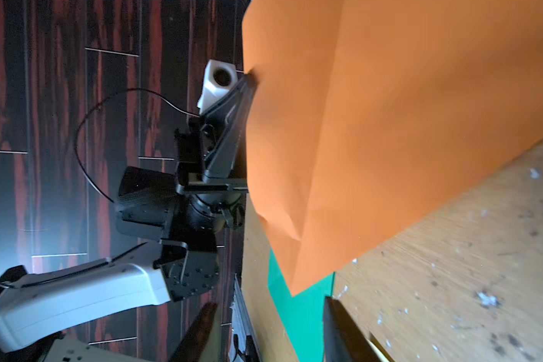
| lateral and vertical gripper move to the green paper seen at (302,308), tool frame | right by 2 in, then down by 7 in |
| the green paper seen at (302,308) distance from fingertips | 9 in |
